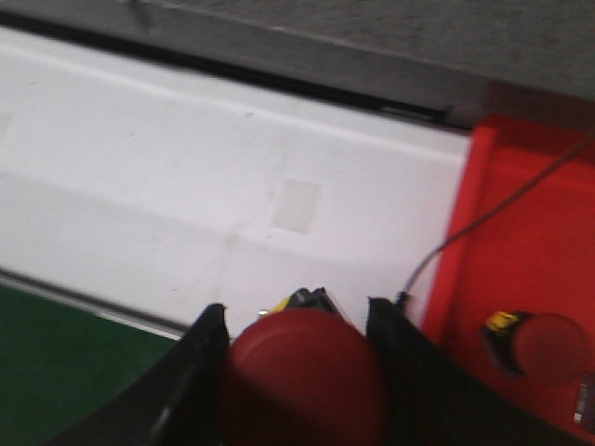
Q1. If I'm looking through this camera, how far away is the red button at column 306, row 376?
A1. roughly 0.087 m

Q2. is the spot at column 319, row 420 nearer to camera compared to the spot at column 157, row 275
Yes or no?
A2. yes

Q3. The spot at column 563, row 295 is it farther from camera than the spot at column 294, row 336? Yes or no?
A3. yes

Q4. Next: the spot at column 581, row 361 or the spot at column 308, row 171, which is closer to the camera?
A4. the spot at column 581, row 361

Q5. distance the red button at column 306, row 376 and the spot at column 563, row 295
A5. roughly 0.292 m

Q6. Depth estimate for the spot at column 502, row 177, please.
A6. roughly 0.338 m

